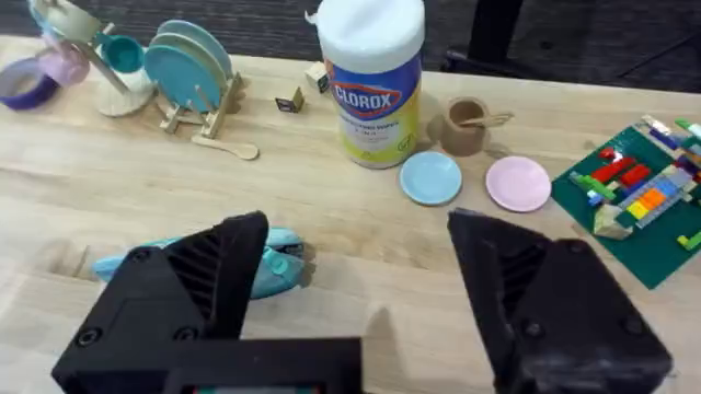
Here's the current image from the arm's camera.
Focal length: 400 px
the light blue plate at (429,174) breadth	8cm
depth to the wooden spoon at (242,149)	59cm
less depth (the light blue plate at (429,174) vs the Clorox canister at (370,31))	The Clorox canister
